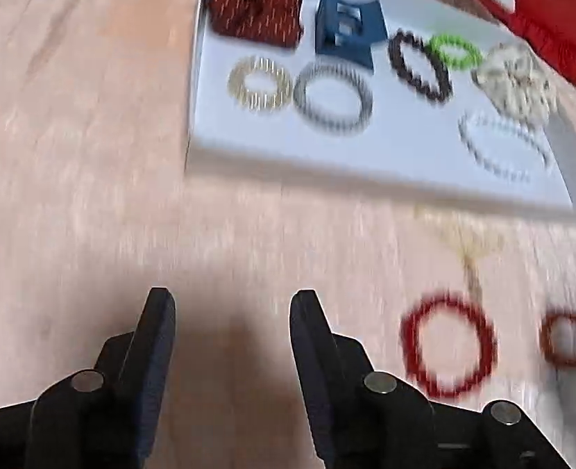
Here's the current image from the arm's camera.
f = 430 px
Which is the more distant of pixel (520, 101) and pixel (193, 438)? pixel (520, 101)
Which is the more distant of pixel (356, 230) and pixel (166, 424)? pixel (356, 230)
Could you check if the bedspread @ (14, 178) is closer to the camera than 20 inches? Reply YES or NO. YES
